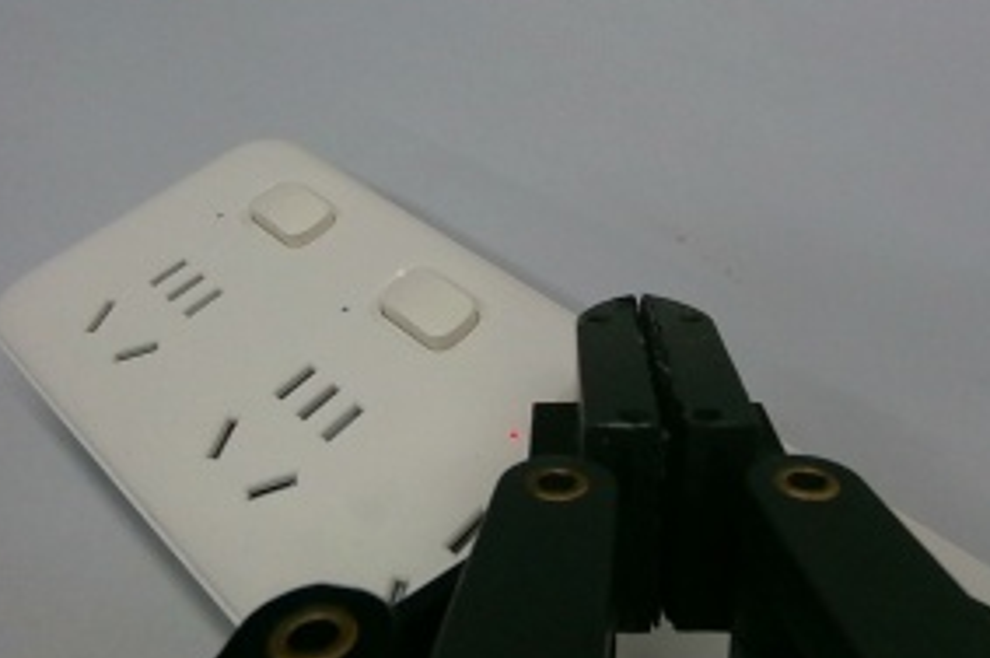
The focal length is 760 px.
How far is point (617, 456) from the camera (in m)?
0.077
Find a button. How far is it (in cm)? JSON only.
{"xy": [432, 309], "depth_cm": 13.3}
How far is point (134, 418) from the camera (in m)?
0.125
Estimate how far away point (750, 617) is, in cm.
6.7
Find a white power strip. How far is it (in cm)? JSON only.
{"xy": [292, 362], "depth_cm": 13.0}
